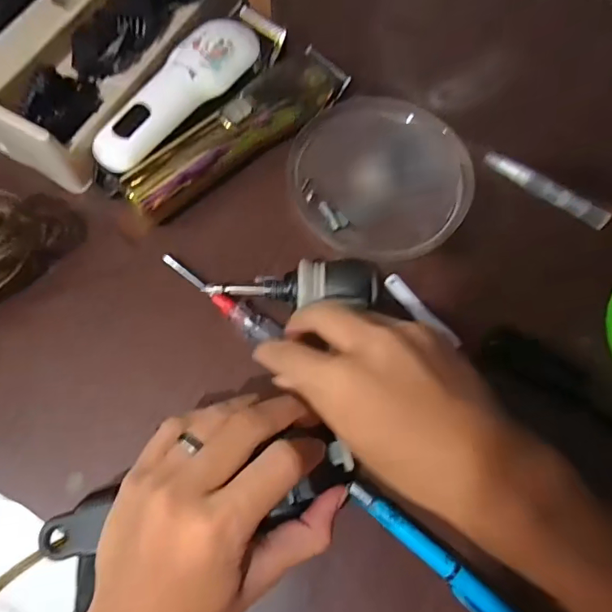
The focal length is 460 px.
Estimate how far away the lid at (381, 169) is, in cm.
33.8
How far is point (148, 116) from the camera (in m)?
0.32
